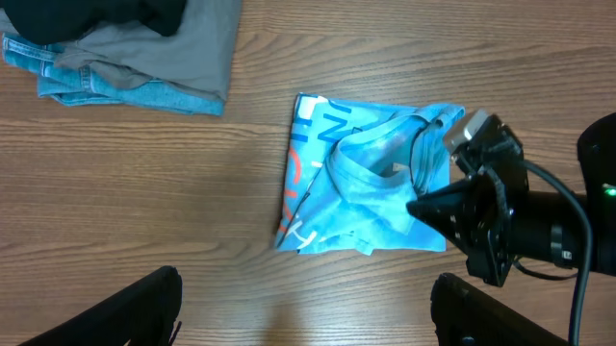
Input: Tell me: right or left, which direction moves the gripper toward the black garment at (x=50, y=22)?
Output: left
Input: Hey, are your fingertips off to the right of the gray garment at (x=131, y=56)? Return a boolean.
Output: true
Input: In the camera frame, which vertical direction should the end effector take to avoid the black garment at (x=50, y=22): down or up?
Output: down
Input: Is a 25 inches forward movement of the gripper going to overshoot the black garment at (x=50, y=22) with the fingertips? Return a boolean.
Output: true
